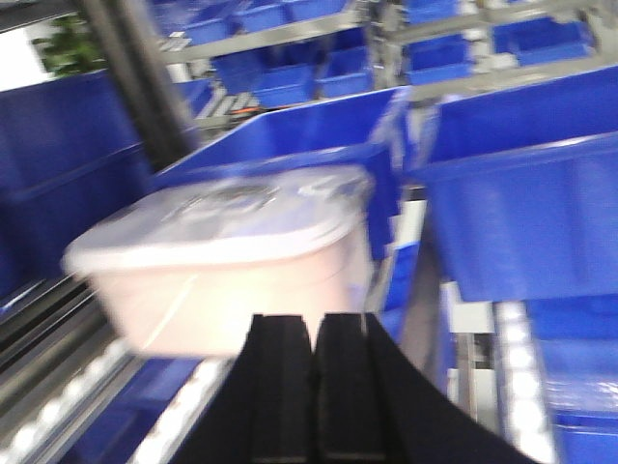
In the actual world, point (199,358) is how far from the bin seen at (223,262) in centimetres? Round it.
Answer: 16
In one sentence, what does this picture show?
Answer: It shows a dark gripper in front of metal shelving that holds many blue bins and one pale pinkish container.
From where this photo was taken, how far away is point (121,76) in centimetres? Round it.
Answer: 85
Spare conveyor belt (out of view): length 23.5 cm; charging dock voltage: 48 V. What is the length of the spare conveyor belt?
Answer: The spare conveyor belt is 23.5 cm long.
Range to the bin seen at (223,262) in centimetres? Round it.
Answer: 43
Depth-wise, which is further back, point (327,305) or point (199,358)?
Answer: point (199,358)
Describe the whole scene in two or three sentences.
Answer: Rows of blue plastic bins sit on metal racking with pale uprights. A pale pinkish container with a translucent, light-coloured top stands among them on the left. The dark fingers of a gripper reach in from the bottom edge, and parts of the view are blurry.
